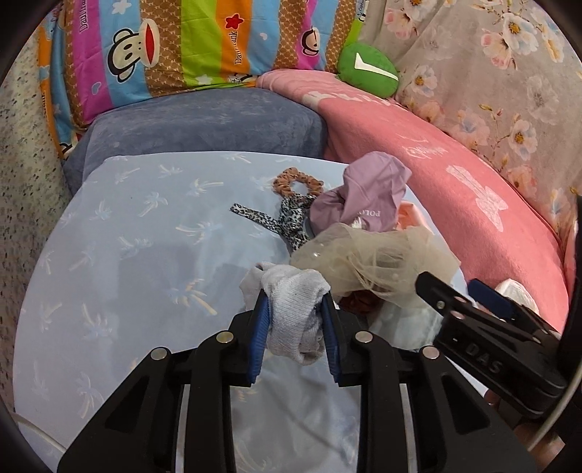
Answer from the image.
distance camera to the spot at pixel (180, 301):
0.192 metres
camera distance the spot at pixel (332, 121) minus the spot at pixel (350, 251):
0.456 metres
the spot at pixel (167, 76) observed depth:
0.525 metres
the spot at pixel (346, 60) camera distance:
0.875 metres
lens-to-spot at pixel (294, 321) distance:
0.099 metres
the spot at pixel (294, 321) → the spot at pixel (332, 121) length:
0.670 metres
